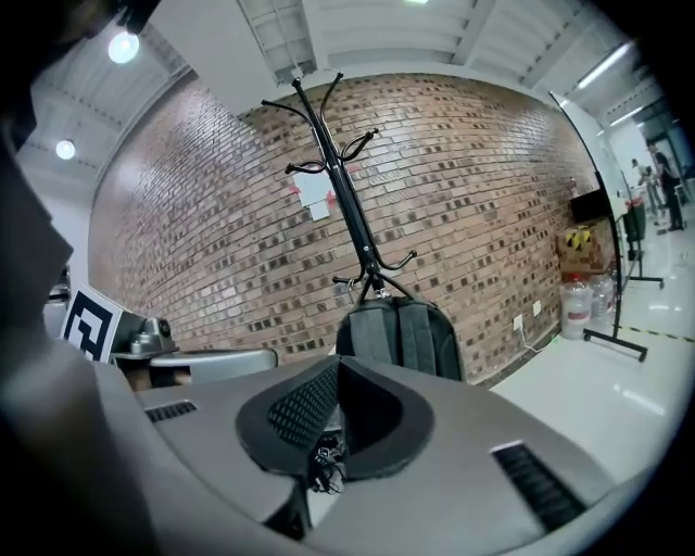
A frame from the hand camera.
- Which one is closer to the lens, pixel 387,179 or pixel 264,352, in this image?
(A) pixel 387,179
(B) pixel 264,352
- (B) pixel 264,352
- Quick check: how far is pixel 382,236 from pixel 329,350?
(A) 65.6 centimeters
(B) 115.6 centimeters
- (A) 65.6 centimeters
- Is pixel 382,236 farther from the camera than pixel 374,325, or is it the other way around?
(A) pixel 374,325
(B) pixel 382,236
- (B) pixel 382,236
